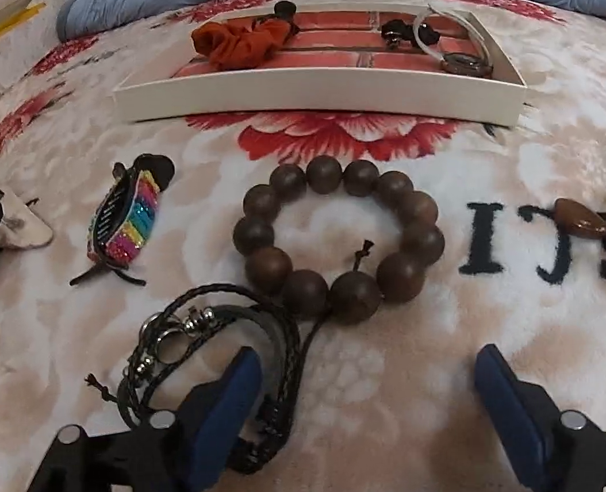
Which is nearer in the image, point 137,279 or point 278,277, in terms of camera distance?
point 278,277

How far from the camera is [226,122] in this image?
25.4cm

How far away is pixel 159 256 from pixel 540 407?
0.174 meters

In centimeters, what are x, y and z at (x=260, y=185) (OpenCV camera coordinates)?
(-2.1, -2.9, 17.0)

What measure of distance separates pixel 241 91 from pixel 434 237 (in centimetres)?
18.1

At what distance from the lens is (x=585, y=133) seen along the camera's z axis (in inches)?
7.81

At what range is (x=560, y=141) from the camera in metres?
0.197

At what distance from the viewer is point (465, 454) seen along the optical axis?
8.7 centimetres

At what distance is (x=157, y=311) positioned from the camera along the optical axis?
0.495 feet

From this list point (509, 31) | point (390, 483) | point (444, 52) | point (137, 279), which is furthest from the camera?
point (509, 31)

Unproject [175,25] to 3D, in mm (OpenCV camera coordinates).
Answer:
(-275, -433, 576)

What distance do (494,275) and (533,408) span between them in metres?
0.081

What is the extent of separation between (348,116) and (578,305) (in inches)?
7.40

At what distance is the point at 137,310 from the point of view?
0.503ft

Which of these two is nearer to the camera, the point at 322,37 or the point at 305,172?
the point at 305,172

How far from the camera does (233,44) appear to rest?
29.9 cm

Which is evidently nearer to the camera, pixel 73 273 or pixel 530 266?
pixel 530 266

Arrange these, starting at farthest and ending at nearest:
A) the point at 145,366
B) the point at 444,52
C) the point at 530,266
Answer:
the point at 444,52
the point at 530,266
the point at 145,366

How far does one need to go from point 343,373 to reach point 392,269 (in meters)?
0.043

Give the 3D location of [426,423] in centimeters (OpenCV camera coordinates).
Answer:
(3.7, 5.6, 9.7)

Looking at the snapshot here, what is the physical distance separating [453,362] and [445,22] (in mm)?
417

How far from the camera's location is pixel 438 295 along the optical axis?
0.134 meters

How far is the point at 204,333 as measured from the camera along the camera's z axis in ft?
0.433
